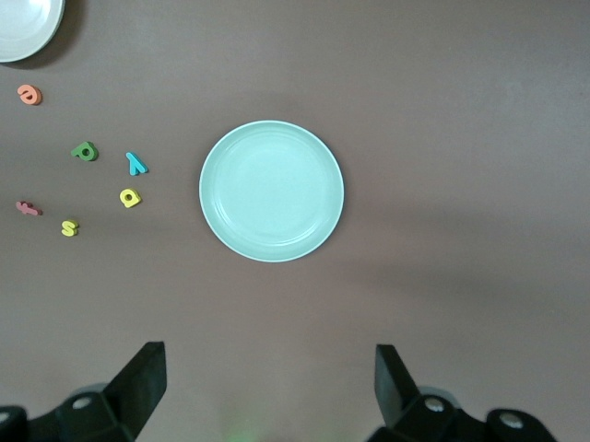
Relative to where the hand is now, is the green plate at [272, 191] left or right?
Left
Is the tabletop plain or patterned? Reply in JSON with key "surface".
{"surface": "plain"}
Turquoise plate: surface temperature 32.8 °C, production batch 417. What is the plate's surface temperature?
The plate's surface temperature is 32.8 °C.
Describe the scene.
A round turquoise plate sits on a plain grey-brown surface, with several small colorful letter-shaped pieces scattered to its left. Part of a white dish shows in the top left corner. Two black gripper fingers reach in from the bottom edge.
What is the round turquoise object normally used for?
Serving food
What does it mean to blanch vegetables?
Boil briefly, then cool in ice water
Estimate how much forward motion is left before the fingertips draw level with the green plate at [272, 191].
14.1 inches
